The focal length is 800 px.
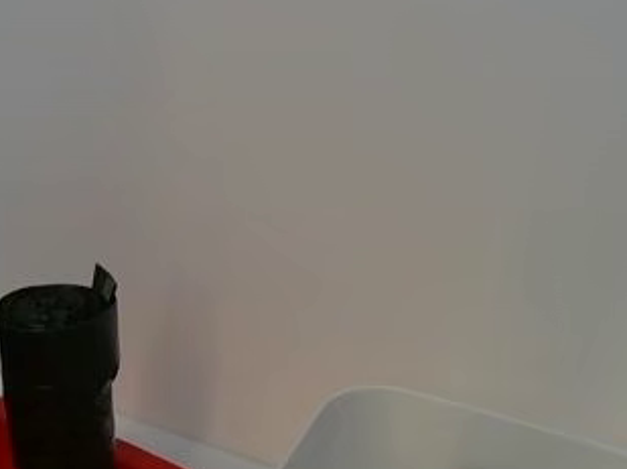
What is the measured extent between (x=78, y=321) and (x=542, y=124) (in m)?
0.205

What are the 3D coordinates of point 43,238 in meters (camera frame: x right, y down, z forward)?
(-0.162, 0.002, 0.468)

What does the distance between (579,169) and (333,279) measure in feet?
0.415

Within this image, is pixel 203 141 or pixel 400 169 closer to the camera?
pixel 400 169

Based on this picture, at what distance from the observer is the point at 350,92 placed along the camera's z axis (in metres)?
0.368

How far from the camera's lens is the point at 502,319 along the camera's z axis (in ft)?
1.267

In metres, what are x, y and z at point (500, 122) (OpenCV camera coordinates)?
(0.077, -0.046, 0.351)

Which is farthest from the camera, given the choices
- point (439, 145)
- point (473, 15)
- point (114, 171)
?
point (114, 171)

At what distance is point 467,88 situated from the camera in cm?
35.0

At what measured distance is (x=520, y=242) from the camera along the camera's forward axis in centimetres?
36.8

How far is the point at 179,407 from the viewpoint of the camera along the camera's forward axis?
0.484 m

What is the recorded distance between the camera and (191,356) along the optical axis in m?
0.464

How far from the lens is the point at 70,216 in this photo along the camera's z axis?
455mm

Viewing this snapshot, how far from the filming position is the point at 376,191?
1.255 ft

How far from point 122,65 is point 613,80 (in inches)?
8.88

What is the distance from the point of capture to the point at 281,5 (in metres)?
0.363

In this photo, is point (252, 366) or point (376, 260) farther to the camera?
point (252, 366)

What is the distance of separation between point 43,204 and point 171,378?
0.129 meters

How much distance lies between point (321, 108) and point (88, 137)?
0.444 ft

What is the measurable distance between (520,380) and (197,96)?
8.23 inches

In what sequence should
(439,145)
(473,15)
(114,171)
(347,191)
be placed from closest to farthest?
(473,15), (439,145), (347,191), (114,171)

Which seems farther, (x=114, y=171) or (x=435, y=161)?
(x=114, y=171)

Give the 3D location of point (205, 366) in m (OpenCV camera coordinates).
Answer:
(-0.063, 0.078, 0.463)
